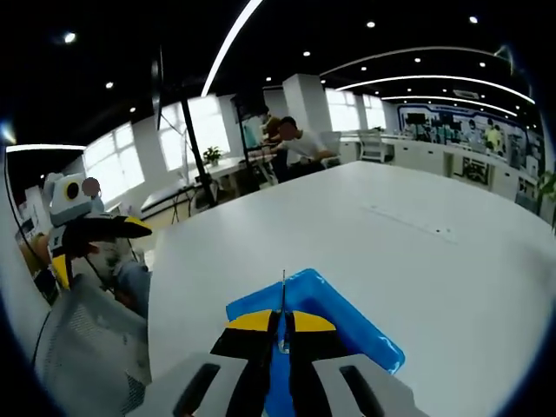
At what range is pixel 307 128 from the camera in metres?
3.323

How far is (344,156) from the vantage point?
288.7 cm

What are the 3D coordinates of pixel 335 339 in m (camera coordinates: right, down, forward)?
(0.025, 0.052, 0.068)

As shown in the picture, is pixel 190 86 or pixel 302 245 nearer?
pixel 302 245

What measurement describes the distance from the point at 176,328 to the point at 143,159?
445.1cm

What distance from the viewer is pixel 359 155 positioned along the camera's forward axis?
2665 mm

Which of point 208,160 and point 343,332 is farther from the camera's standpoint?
point 208,160

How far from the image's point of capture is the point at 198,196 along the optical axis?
2.213 metres

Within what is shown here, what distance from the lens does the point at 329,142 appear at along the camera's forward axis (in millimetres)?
2027

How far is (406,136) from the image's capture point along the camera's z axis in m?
3.639

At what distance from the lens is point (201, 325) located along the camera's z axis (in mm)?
228

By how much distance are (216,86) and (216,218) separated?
4267mm

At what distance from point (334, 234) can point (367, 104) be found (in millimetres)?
6394

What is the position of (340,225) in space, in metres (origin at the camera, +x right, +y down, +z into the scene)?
(0.143, 0.008, 0.416)

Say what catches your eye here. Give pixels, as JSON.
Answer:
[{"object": "tweezers", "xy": [282, 291]}]

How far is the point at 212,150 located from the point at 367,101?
5270 mm

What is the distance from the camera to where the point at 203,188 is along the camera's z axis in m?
0.852

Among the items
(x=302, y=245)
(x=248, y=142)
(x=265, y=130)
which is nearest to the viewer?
(x=302, y=245)
